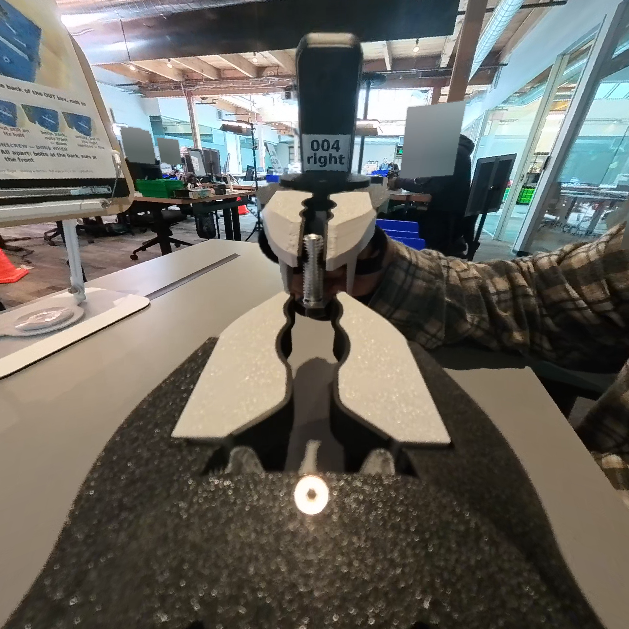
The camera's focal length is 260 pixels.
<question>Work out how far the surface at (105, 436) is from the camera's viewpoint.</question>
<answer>The depth is 22.7 centimeters.</answer>
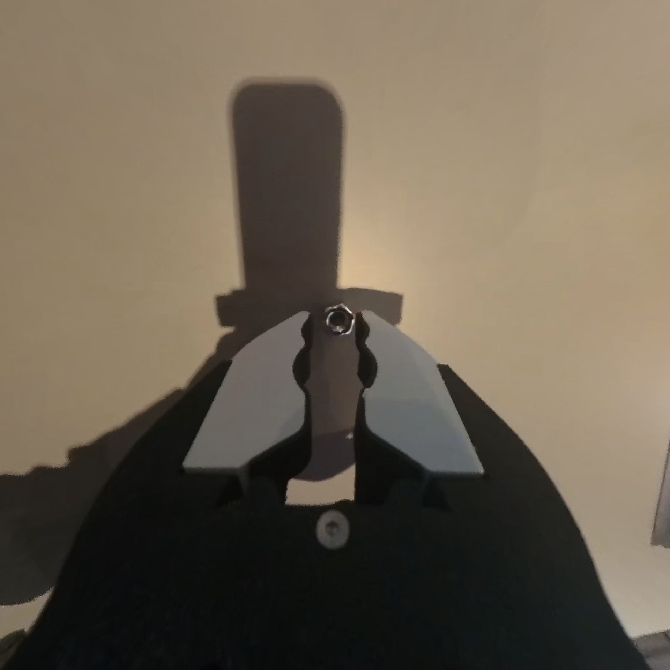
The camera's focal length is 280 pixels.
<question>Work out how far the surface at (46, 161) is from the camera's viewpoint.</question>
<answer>The depth is 12.1 centimeters.</answer>
